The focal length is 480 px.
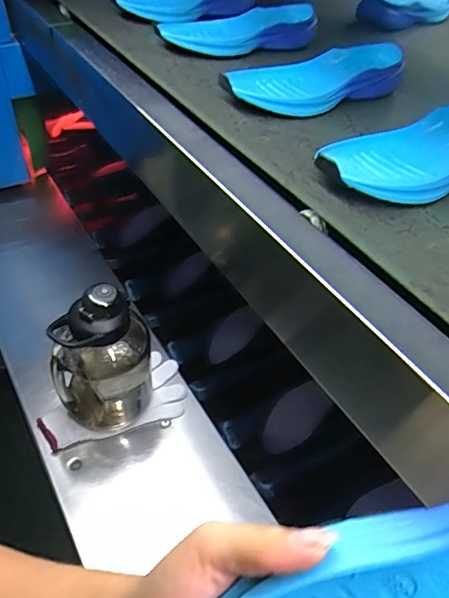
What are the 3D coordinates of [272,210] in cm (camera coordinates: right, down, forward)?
(4.2, -7.7, 41.6)

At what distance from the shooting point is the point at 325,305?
30.33 inches

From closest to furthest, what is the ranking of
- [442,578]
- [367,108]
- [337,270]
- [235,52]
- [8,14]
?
[442,578], [337,270], [367,108], [235,52], [8,14]

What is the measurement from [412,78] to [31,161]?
0.83m

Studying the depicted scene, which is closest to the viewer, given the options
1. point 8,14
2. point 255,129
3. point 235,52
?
point 255,129

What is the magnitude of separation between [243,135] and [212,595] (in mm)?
440

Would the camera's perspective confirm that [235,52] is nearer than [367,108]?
No

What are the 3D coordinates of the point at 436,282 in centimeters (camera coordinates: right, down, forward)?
(16.4, -1.3, 36.9)

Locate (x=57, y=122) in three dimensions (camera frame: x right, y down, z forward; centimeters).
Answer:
(-44.2, -46.6, 126.4)

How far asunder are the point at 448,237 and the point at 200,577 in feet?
1.12

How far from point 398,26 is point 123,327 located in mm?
703

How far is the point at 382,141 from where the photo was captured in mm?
484

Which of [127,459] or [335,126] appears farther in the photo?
[127,459]

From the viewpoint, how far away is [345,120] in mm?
564

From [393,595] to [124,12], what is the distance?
0.82 metres

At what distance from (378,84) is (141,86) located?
29.6 centimetres

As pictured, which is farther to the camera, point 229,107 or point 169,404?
point 169,404

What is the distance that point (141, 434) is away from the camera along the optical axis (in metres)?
0.70

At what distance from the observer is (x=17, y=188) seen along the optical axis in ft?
3.45

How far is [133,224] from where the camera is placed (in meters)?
1.04

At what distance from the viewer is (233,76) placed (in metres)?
0.55

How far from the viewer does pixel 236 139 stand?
512 millimetres

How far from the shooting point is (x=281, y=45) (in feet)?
2.29
